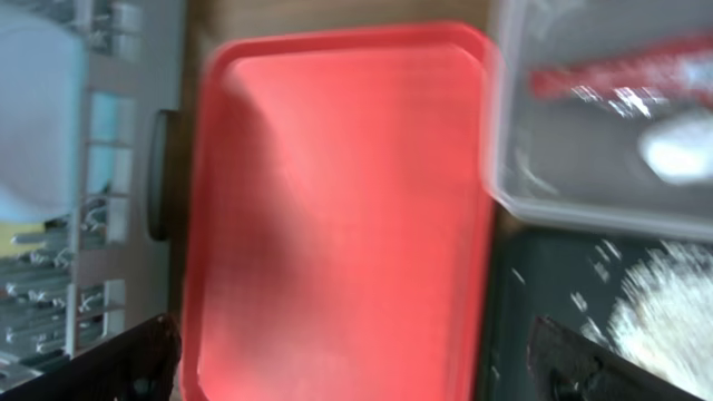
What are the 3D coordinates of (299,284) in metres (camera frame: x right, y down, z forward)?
(-0.053, 0.083, 0.355)

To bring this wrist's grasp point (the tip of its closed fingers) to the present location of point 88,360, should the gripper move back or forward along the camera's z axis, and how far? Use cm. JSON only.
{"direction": "back", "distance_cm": 2.8}

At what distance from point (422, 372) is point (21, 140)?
1.235 ft

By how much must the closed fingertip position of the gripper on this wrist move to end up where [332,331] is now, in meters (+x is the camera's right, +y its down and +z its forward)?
(-0.019, 0.090, 0.246)

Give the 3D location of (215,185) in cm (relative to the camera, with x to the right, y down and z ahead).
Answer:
(-15.0, -1.6, 39.4)

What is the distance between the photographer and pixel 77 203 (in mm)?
327

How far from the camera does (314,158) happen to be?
0.351 metres

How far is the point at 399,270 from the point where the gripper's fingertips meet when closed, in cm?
23.0

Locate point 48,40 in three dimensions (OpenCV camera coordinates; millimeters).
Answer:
(-260, -136, 305)

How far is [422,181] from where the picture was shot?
1.028 ft

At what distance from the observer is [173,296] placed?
1.366 ft

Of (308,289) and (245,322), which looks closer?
(308,289)

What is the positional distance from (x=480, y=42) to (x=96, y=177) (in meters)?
0.367

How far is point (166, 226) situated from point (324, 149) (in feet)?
0.720

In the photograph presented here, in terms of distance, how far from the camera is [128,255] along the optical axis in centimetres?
37.5

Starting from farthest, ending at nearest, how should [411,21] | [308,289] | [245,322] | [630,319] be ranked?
[245,322] > [308,289] > [411,21] > [630,319]

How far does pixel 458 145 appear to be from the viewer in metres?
0.303

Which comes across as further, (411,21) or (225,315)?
(225,315)

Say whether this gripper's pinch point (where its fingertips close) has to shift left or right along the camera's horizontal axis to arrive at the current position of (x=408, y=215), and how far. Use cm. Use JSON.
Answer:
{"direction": "right", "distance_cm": 4.8}

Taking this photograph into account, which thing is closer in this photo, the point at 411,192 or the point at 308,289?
the point at 411,192

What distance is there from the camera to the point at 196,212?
391mm

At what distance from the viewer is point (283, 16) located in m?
0.369

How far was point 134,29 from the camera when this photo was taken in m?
0.359

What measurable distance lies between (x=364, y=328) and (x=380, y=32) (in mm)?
265

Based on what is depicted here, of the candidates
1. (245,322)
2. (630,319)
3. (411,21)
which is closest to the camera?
(630,319)

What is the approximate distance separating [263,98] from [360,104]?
0.353 feet

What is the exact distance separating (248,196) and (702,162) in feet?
1.180
